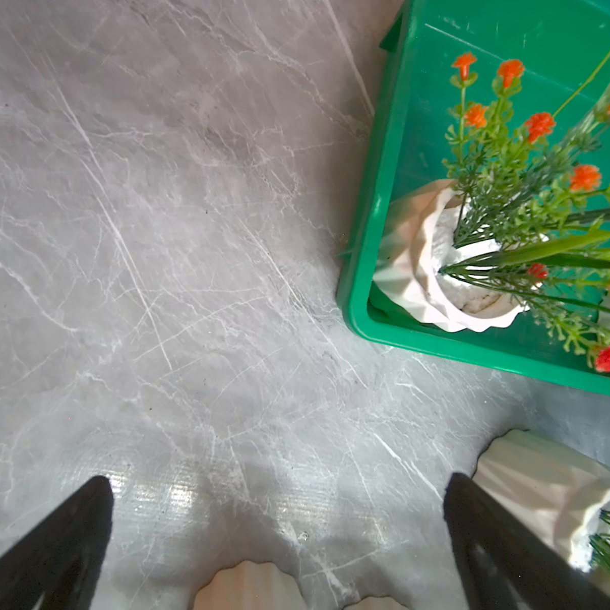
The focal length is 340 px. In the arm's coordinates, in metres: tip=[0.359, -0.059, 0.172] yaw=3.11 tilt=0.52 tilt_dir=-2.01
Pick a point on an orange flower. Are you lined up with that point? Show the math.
Orange flower: at (587, 176)
Spot straight below the gripper: (234, 375)
Offset right in the picture ~ 0.111 m
Offset up in the picture ~ 0.091 m
Picture right, in the arm's axes = (cos(yaw), sin(yaw)) = (cos(3.11), sin(3.11)) = (-1.000, 0.032)
Picture up, in the arm's axes = (-sin(yaw), cos(yaw)) = (-0.032, -1.000)
Move = offset right * picture right + offset up * picture up = 0.111 * (-1.000, 0.032) + 0.091 * (-0.032, -1.000) = (-0.114, -0.087) m
Target = tip + move = (0.359, -0.059) + (-0.114, -0.087) = (0.245, -0.146) m
Length of the move = sqrt((-0.114)**2 + (-0.087)**2) = 0.143 m
Lined up (within 0.02 m)? 0.143 >= 0.02, so no
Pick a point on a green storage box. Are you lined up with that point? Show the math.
Green storage box: at (543, 32)
Spot straight below the gripper: (234, 375)
Offset right in the picture ~ 0.228 m
Offset up in the picture ~ 0.236 m
Picture right, in the arm's axes = (cos(yaw), sin(yaw)) = (cos(3.11), sin(3.11)) = (-1.000, 0.032)
Picture up, in the arm's axes = (-sin(yaw), cos(yaw)) = (-0.032, -1.000)
Move = offset right * picture right + offset up * picture up = 0.228 * (-1.000, 0.032) + 0.236 * (-0.032, -1.000) = (-0.236, -0.229) m
Target = tip + move = (0.359, -0.059) + (-0.236, -0.229) = (0.123, -0.288) m
Length of the move = sqrt((-0.236)**2 + (-0.229)**2) = 0.329 m
Lined up (within 0.02 m)? 0.329 >= 0.02, so no
